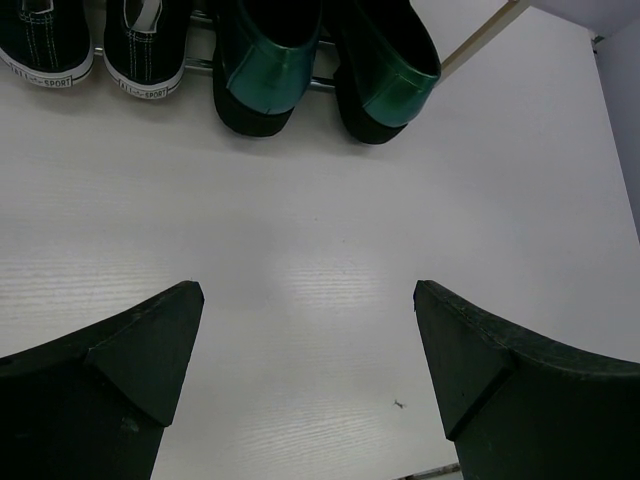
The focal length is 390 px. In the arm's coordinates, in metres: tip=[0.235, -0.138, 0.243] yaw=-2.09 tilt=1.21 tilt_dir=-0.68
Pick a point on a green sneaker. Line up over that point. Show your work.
Green sneaker: pixel (387, 74)
Where the gripper would land: (212, 331)
Gap right in the picture ≈ 0.126 m
Gap up in the picture ≈ 0.232 m
Picture right, in the arm's axes = (cos(yaw), sin(yaw)) = (cos(-2.09), sin(-2.09)) = (-0.496, -0.868)
Picture up, in the arm's axes = (-sin(yaw), cos(yaw)) = (0.868, -0.496)
Move = gap right × picture right + gap up × picture up = 0.126 × (-0.496, -0.868) + 0.232 × (0.868, -0.496) = (0.139, -0.224) m
Goal = tip + move = (0.235, -0.138) + (0.139, -0.224) = (0.374, -0.362) m
Distance to move = √(0.139² + (-0.224)²) = 0.264 m
Lined up to begin with (within 0.02 m)? 0.264 ≥ 0.02, so no
